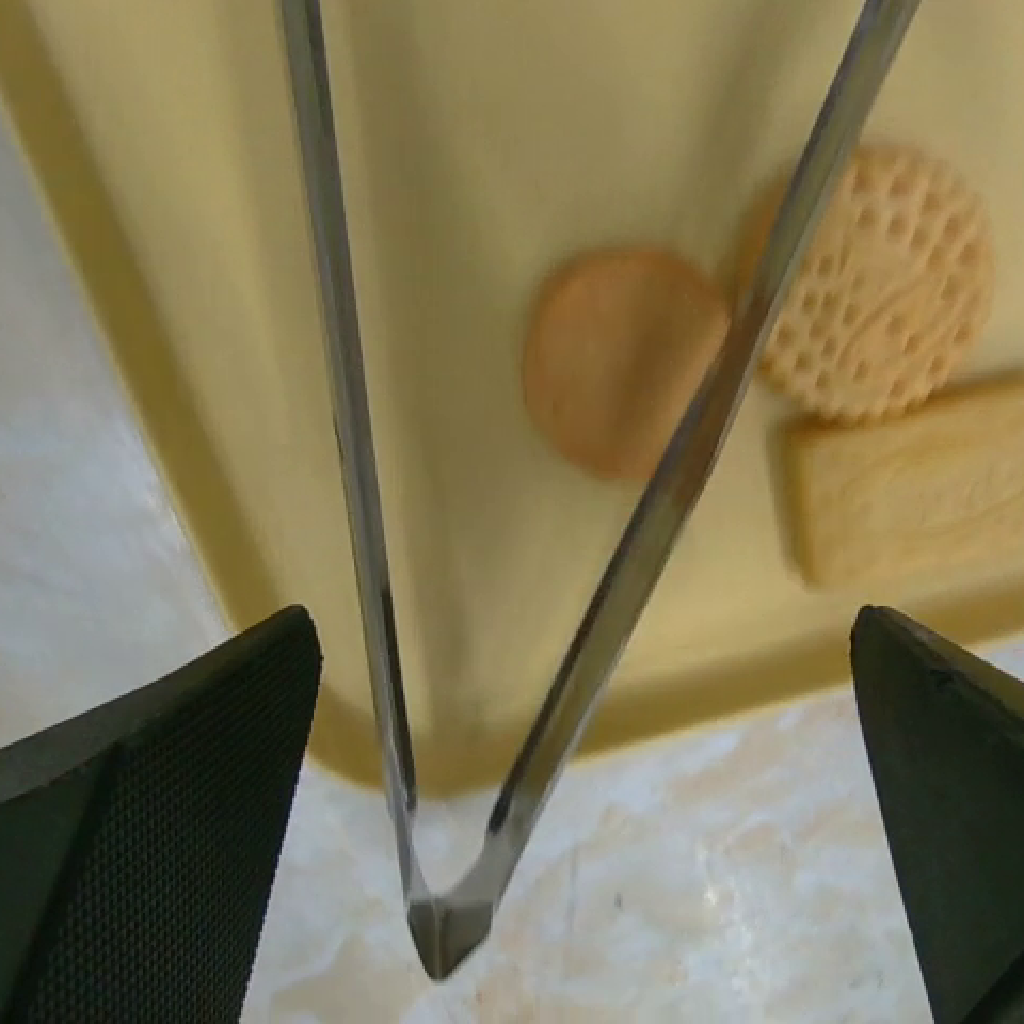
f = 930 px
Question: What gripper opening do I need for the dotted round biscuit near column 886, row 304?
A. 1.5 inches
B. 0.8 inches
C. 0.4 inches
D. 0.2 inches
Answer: A

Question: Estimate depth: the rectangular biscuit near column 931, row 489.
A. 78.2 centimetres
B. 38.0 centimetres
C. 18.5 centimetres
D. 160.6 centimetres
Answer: C

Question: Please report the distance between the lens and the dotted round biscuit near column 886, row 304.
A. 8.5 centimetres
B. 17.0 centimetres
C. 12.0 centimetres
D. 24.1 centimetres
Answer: B

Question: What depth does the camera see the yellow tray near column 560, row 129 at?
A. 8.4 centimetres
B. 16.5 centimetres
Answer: B

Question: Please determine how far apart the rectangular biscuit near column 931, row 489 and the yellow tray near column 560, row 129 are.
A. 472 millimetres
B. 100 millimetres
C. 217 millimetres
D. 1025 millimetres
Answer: B

